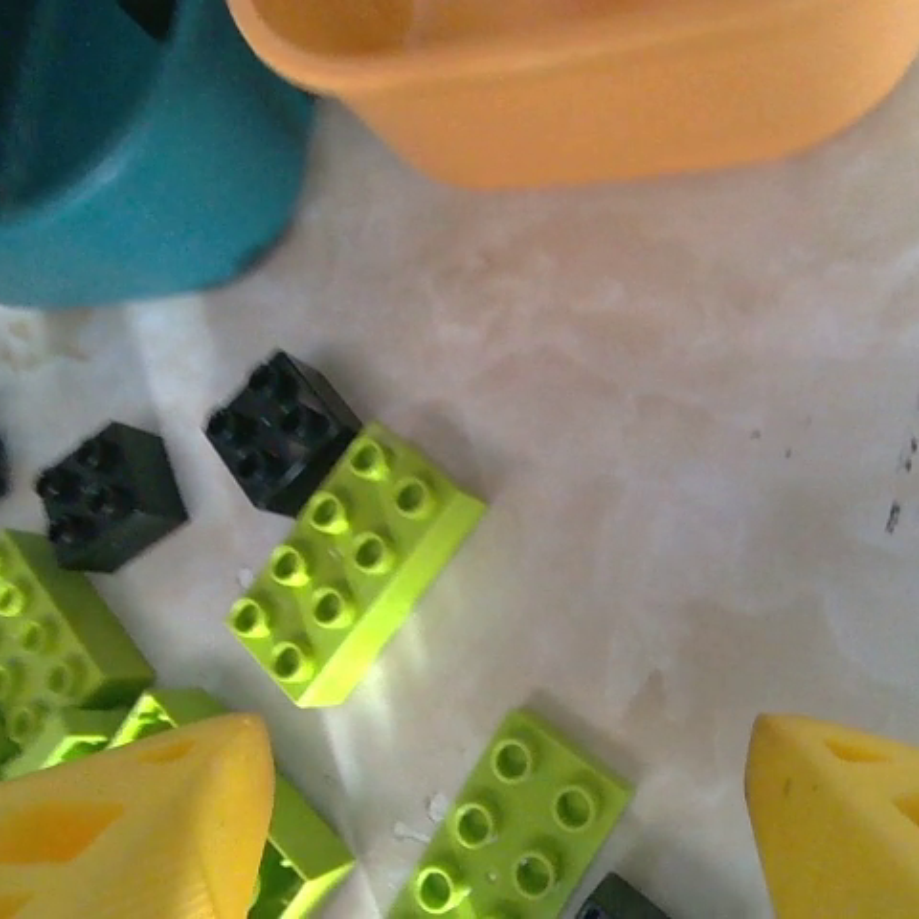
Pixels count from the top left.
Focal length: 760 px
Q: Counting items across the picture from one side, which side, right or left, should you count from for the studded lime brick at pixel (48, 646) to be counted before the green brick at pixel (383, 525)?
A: left
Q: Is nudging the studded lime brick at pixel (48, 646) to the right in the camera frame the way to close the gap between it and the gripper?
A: yes
